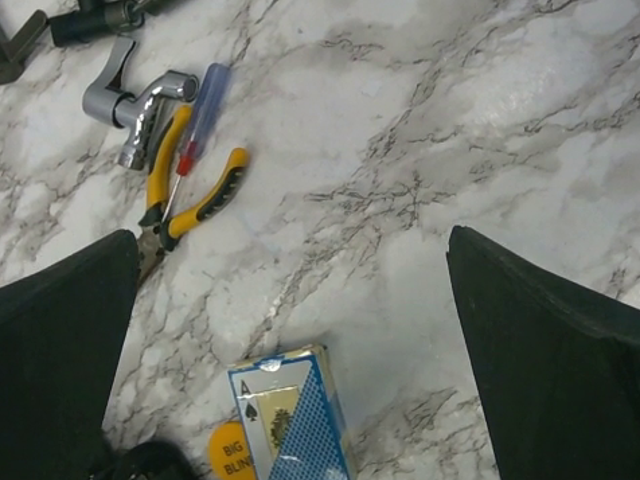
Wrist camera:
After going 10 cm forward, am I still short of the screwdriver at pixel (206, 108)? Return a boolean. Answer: true
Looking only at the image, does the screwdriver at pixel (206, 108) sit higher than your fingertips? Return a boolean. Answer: True.
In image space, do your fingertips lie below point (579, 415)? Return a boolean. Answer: False.
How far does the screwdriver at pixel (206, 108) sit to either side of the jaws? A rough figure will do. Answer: Probably 7 cm to the left.
